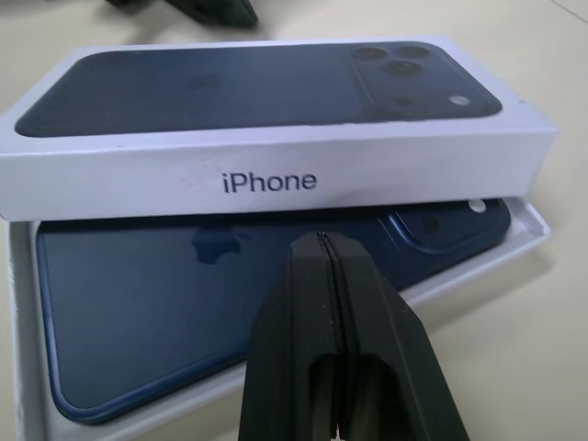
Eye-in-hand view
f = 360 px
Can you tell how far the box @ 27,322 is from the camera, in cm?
10.8 cm
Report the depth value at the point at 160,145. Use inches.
4.2 in
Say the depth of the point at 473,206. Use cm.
12.9 cm
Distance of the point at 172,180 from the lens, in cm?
11.2 cm
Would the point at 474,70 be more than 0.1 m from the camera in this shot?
Yes
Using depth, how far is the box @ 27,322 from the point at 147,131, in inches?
2.7 in
